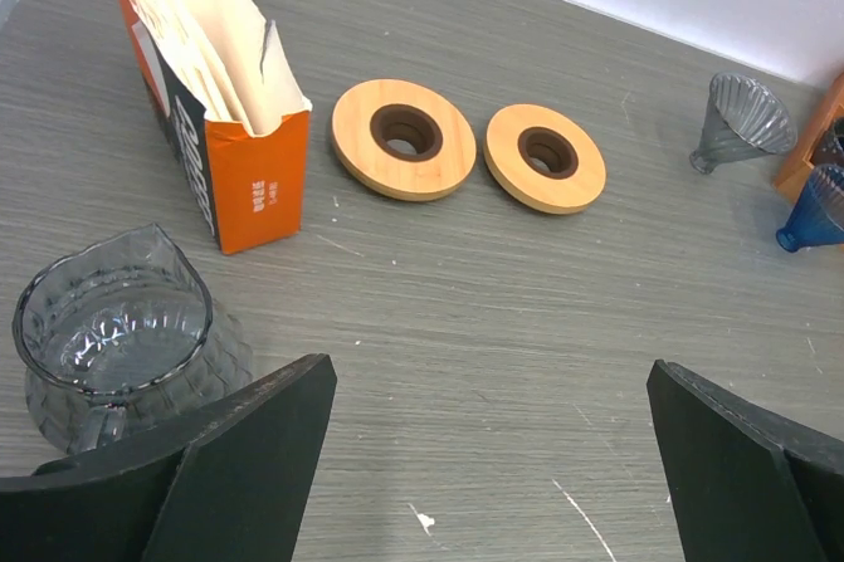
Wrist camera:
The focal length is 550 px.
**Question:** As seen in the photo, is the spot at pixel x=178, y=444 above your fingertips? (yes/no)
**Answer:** no

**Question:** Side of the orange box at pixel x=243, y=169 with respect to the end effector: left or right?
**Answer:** left

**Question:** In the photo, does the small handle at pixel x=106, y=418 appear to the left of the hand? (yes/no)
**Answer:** yes

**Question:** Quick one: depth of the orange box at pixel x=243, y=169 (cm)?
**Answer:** 29.8

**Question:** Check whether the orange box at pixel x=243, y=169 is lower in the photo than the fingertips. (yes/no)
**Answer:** no

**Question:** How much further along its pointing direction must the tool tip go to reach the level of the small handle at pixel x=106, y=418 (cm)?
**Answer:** 3.4

